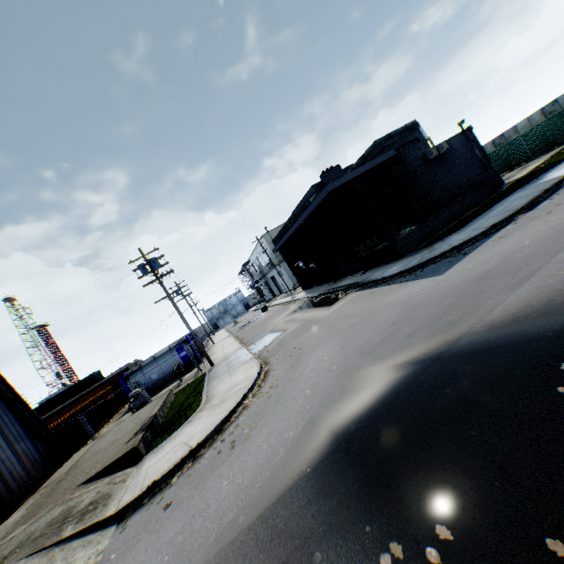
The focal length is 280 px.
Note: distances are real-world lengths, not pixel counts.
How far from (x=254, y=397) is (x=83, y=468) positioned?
26.9 ft

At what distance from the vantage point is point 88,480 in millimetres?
9570

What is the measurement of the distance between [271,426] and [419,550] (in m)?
4.63

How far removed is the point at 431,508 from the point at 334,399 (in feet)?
11.1

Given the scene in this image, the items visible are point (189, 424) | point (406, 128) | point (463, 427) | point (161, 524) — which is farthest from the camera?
point (406, 128)

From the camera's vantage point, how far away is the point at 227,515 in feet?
16.0

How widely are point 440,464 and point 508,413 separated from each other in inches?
43.6

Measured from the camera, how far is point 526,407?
3533 millimetres

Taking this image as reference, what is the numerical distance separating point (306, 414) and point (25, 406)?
667 inches

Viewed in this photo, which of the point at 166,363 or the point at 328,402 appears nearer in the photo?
the point at 328,402

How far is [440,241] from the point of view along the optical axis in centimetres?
1487

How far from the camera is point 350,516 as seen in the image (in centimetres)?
355

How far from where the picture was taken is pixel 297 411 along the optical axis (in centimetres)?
693

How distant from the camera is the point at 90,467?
10.9m

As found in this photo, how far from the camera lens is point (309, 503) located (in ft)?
13.5

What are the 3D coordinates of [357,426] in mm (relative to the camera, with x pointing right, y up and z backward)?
(1364, -2609, -5105)

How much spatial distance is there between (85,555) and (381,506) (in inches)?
273

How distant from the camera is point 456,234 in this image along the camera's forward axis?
14023 millimetres

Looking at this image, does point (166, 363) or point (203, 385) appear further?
point (166, 363)

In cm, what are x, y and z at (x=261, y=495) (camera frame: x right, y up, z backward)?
(-36, -369, -487)

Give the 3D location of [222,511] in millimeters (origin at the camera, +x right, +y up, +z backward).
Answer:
(-1071, -4134, -5078)

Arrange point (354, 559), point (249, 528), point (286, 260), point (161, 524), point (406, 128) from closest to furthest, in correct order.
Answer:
point (354, 559)
point (249, 528)
point (161, 524)
point (406, 128)
point (286, 260)

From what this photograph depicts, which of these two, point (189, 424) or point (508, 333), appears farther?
point (189, 424)
